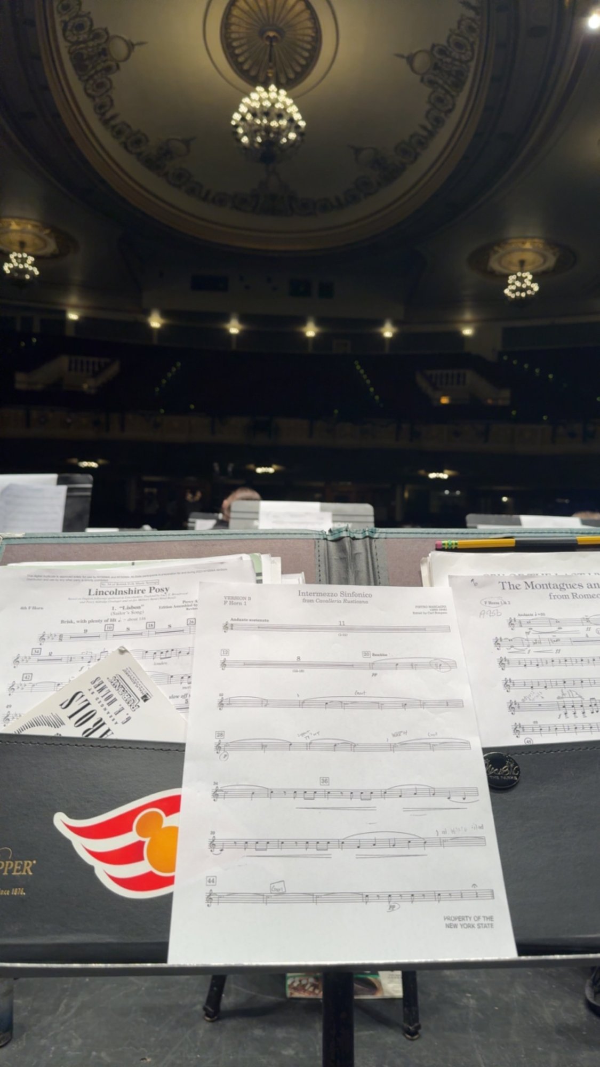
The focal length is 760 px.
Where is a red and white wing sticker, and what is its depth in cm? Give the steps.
Pixel: (130, 844)
Opposite edges: (57, 828), (176, 845)
Apparent size = √((176 - 57)² + (845 - 828)²) = 120 px
Physical size ≈ 8.3 cm
Distance from the camera = focal length · physical size / apparent size = 760 · 8.3 / 120 = 52.6 cm
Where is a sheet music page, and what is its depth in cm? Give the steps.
Pixel: (335, 786)
Opposite edges: (313, 588), (351, 962)
Apparent size = √((351 - 313)² + (962 - 588)²) = 376 px
Physical size ≈ 26.7 cm
Distance from the camera = focal length · physical size / apparent size = 760 · 26.7 / 376 = 54.0 cm
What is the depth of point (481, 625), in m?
0.618
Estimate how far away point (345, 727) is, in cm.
55.9
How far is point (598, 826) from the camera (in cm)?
55.2
